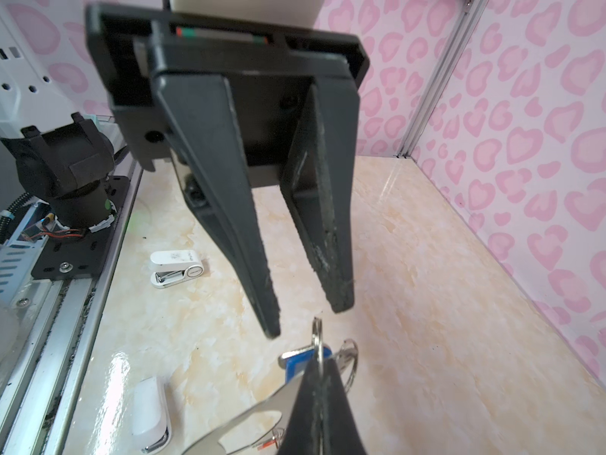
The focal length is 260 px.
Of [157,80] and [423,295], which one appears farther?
[423,295]

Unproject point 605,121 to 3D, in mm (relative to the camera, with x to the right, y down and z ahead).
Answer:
(505, -165, 390)

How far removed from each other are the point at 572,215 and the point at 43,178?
0.799 m

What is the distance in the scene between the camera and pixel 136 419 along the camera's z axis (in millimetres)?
241

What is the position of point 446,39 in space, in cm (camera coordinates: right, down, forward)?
(37.6, -45.9, 64.0)

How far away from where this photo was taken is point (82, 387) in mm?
281

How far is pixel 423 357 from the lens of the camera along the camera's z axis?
0.360 m

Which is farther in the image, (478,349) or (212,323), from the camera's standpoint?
(478,349)

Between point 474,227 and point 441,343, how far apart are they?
364 millimetres

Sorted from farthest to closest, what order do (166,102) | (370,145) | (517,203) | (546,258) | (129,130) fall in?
(370,145) > (517,203) > (546,258) > (129,130) > (166,102)

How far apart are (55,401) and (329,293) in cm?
34.3

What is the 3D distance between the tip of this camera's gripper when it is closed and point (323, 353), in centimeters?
0.7

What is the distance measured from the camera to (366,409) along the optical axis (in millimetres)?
305

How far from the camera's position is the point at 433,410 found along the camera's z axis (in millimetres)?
316

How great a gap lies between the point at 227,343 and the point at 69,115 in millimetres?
318

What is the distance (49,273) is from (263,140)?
0.391 meters

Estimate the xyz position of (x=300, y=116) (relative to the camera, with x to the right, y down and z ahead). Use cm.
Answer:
(-0.1, -4.4, 10.9)

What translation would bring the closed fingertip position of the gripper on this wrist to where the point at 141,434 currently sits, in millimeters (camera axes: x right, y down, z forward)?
(-145, 119, 138)

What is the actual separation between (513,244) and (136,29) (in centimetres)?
68.6

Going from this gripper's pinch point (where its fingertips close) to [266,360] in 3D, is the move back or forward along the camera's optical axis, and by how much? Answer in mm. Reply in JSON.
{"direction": "forward", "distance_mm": 232}

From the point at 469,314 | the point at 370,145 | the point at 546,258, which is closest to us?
the point at 469,314

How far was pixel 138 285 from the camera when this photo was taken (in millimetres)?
364

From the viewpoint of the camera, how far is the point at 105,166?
1.157 ft

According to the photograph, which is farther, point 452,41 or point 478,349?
point 452,41

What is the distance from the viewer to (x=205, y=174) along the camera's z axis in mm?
78

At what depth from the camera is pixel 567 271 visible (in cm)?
43.9

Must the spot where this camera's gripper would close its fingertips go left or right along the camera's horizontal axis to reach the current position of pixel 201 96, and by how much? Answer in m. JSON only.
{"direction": "left", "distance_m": 0.035}
